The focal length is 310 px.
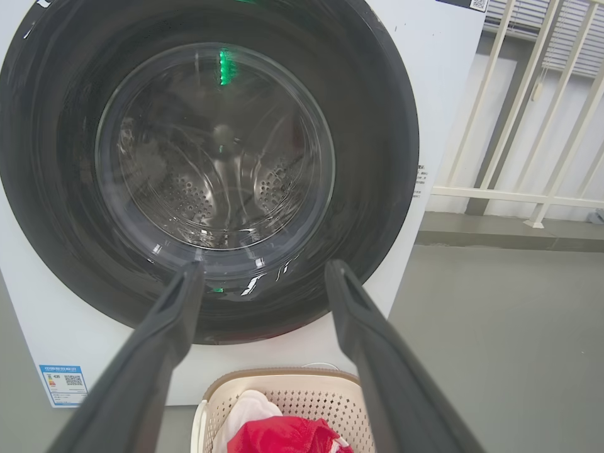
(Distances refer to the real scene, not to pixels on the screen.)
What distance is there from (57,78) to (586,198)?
2.38 meters

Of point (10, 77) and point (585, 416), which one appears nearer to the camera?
point (10, 77)

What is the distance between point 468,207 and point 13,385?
1982 mm

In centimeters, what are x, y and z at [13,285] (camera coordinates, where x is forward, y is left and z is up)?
(37.5, 40.0, -8.4)

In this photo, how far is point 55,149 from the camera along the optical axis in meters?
0.30

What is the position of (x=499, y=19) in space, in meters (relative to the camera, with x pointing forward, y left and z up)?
(1.291, -0.803, 0.843)

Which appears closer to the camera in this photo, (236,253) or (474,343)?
(236,253)

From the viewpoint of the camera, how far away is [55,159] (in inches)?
12.17

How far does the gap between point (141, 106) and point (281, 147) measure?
18.1cm

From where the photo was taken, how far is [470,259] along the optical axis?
1.42 metres

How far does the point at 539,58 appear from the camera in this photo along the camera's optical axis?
1403mm

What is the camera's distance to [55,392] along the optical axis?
0.47 metres

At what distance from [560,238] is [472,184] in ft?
1.58

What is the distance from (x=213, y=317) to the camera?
17.14 inches

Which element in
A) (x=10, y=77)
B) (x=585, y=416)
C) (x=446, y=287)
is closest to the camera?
(x=10, y=77)

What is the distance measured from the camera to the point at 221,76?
34.3 cm

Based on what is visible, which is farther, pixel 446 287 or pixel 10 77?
pixel 446 287

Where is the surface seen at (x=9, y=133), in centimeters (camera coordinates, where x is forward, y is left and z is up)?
(26.7, 29.4, 9.4)

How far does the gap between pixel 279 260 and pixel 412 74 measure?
30.0cm

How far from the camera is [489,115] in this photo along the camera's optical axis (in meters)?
1.52

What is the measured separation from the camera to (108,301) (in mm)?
384

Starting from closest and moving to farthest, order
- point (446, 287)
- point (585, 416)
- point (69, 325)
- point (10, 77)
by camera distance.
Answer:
1. point (10, 77)
2. point (69, 325)
3. point (585, 416)
4. point (446, 287)

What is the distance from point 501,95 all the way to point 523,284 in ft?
2.83
